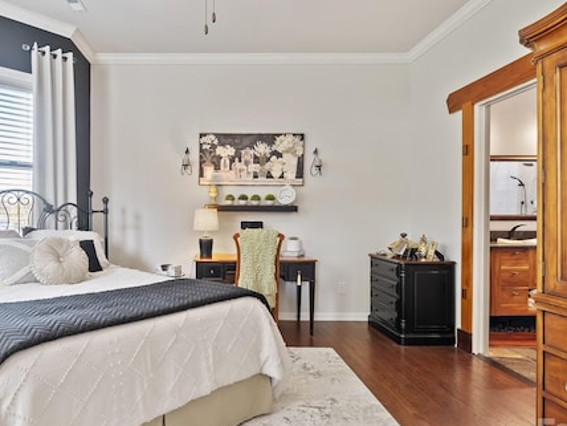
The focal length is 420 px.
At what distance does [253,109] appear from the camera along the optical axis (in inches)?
189

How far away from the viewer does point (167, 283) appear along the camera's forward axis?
8.71 ft

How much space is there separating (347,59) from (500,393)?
11.8ft

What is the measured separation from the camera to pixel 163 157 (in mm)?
4707

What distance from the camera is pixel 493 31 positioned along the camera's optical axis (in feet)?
11.6

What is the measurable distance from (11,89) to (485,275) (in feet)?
15.0

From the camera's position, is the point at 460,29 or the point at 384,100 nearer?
the point at 460,29

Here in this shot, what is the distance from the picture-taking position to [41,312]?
72.6 inches

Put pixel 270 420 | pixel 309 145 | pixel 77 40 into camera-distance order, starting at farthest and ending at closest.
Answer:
pixel 309 145 → pixel 77 40 → pixel 270 420

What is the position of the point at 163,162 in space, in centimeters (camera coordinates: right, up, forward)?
(-140, 59, 471)

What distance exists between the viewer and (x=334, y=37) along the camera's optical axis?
433 centimetres

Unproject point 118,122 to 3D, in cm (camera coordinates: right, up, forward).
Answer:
(-191, 104, 464)

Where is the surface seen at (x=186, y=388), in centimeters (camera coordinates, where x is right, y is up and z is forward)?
(-48, -85, 201)

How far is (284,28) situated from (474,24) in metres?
1.71

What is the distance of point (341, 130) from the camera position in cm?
491

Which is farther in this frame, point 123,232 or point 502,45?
point 123,232

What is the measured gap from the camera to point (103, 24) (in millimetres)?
3857

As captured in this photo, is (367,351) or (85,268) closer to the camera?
(85,268)

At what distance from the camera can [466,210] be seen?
3885 millimetres

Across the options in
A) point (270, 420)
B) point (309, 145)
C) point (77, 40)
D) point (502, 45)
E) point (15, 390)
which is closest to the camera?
point (15, 390)

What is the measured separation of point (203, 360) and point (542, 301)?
1660 mm

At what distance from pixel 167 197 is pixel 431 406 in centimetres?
331

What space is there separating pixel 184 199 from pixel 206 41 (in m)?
1.75
